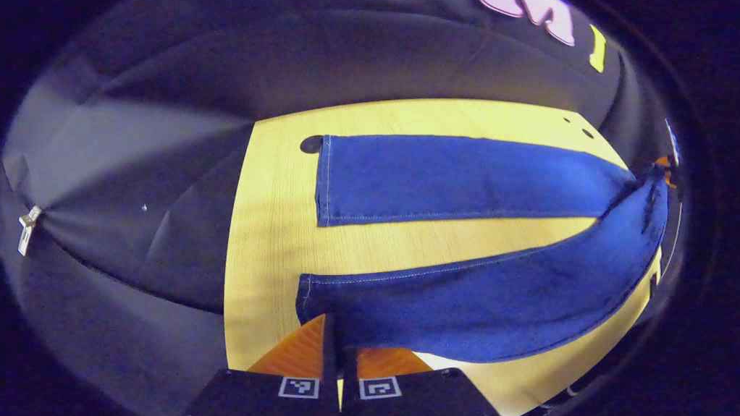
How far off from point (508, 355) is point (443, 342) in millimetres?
76

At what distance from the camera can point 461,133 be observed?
0.360 meters

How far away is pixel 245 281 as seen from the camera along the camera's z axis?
20.9 cm

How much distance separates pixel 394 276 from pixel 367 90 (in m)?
0.351

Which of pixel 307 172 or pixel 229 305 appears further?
pixel 307 172

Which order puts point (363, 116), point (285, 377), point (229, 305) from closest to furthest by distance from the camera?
point (285, 377) → point (229, 305) → point (363, 116)

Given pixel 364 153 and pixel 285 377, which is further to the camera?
pixel 364 153

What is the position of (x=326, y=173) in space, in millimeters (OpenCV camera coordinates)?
(-57, -51, 296)

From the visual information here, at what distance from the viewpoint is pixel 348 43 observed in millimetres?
253

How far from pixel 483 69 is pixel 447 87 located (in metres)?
0.091

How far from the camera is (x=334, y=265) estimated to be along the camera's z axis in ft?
0.742

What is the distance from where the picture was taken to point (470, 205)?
0.891ft

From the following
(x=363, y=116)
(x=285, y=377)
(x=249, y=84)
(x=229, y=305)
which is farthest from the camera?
(x=363, y=116)

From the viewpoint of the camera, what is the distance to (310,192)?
281mm

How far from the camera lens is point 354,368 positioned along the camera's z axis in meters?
0.079

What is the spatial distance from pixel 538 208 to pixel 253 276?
0.378 metres

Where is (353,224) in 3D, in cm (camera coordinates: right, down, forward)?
(-1.8, 2.1, 25.5)

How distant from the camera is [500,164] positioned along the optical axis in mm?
312

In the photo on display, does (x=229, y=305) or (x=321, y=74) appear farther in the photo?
(x=321, y=74)

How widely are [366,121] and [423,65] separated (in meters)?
0.160

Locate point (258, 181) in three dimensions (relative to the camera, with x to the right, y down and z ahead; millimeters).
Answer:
(-154, -42, 294)

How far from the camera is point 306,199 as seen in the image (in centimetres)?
27.4

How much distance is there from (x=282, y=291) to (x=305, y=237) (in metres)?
0.072
